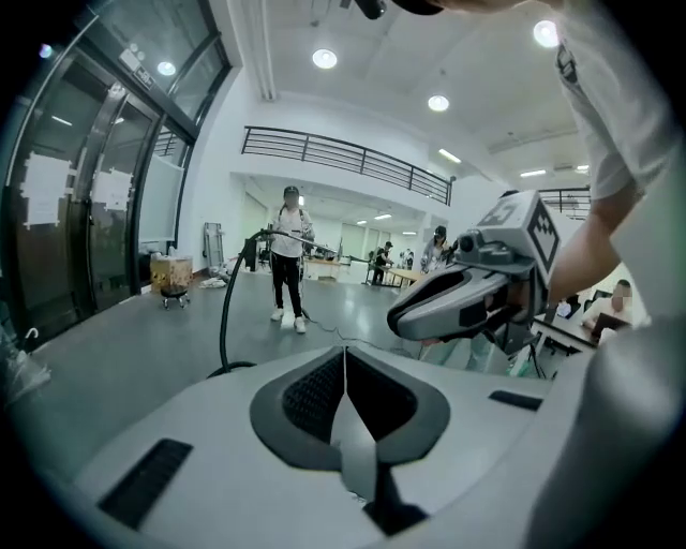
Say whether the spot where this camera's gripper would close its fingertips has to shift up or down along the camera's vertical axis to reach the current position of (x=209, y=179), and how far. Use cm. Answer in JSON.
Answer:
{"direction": "up", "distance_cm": 183.5}

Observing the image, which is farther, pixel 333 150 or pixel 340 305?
pixel 333 150

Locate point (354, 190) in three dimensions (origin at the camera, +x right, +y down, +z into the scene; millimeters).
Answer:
(257, -2092, 3951)

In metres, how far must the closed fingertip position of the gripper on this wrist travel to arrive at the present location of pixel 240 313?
2.204

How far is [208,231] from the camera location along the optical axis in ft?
8.684

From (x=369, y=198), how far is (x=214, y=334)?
4.541m

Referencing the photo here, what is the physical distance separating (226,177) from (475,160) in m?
8.206

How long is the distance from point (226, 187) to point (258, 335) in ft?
11.957

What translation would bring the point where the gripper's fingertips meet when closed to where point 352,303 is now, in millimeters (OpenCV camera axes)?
(131, 547, 2758)

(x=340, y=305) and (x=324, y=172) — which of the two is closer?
(x=340, y=305)

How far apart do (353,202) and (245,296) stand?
4057 millimetres

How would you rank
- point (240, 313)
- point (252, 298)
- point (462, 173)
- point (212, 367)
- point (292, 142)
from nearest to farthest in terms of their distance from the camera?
point (212, 367) < point (240, 313) < point (252, 298) < point (292, 142) < point (462, 173)

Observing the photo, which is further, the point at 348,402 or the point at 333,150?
the point at 333,150

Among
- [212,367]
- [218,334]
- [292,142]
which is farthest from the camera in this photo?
[292,142]

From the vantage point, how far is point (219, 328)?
1.388 metres

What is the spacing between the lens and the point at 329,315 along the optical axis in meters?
2.257

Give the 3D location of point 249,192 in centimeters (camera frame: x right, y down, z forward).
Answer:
(-321.1, -264.5, 470.3)

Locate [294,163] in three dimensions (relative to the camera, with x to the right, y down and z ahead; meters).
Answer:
(-1.229, -2.633, 3.459)

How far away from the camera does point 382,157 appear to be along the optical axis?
404.9 cm

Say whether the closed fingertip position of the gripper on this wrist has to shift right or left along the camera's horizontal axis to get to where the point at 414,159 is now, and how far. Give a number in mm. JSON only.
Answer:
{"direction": "right", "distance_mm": 2224}

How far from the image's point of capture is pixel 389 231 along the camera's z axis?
6593mm

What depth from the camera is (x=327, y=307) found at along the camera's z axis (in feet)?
8.372

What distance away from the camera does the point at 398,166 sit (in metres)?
4.162

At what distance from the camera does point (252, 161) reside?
10.453 ft

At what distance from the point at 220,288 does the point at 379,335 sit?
2652 millimetres

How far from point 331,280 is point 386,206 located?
9.417ft

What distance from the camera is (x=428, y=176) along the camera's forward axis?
459.5cm
